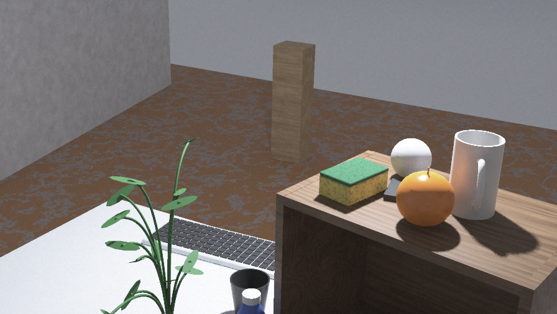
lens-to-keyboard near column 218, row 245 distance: 1.6m
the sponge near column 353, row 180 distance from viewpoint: 1.0m
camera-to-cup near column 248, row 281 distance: 1.3m
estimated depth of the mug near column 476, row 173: 1.0m
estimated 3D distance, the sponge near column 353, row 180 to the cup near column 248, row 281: 0.4m
